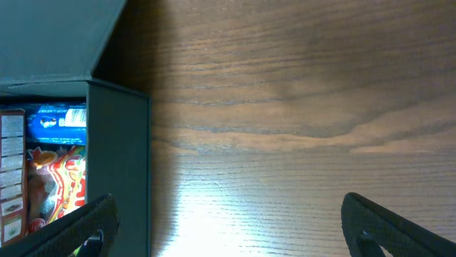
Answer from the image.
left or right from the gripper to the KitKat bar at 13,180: Left
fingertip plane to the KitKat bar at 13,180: 10.0cm
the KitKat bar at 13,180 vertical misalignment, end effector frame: Down by 6.3cm
